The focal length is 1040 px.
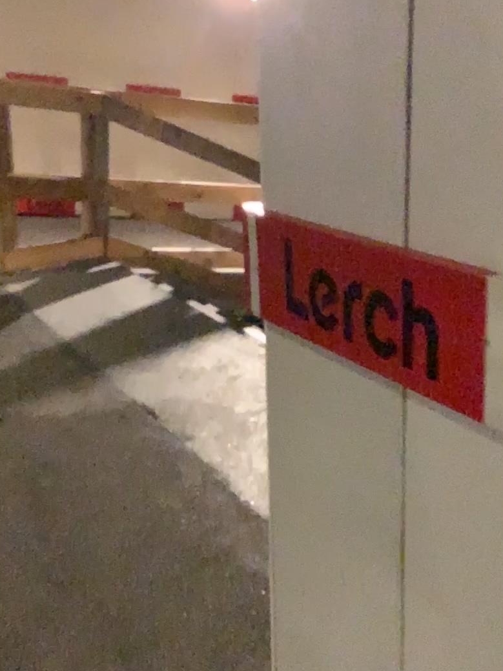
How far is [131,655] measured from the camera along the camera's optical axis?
2.35 m

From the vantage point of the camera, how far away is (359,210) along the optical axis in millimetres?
1177

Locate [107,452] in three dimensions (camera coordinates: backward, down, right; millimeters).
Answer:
(-3483, 388, -477)

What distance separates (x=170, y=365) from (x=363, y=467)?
3107 mm

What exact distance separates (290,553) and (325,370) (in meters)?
0.33

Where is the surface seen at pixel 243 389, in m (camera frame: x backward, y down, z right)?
(-4.02, 0.21, -0.03)

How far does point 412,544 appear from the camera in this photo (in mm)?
1172

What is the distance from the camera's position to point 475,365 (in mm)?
1019

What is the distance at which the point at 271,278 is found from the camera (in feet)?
4.49

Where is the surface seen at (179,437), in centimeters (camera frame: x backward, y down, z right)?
(-358, 35, -24)

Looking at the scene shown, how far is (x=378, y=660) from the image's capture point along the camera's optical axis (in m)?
1.29

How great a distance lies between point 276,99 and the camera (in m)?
1.32

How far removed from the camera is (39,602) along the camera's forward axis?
2.59 m

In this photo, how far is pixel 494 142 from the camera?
0.96 m
